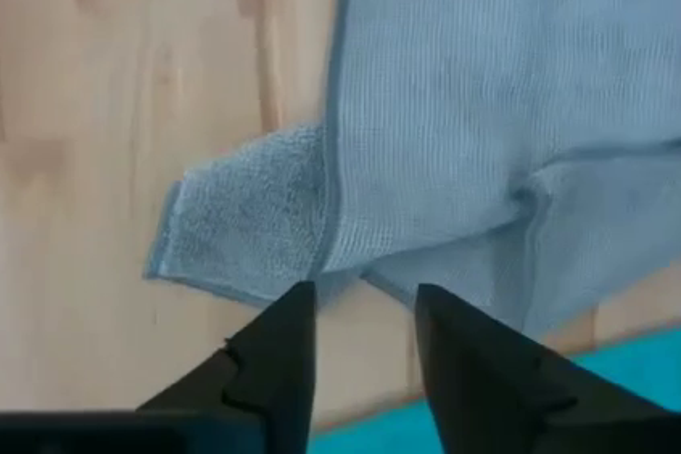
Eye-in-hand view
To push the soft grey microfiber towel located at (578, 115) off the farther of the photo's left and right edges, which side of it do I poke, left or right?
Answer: Right
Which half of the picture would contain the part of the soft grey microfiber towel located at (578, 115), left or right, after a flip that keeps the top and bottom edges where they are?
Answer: Left
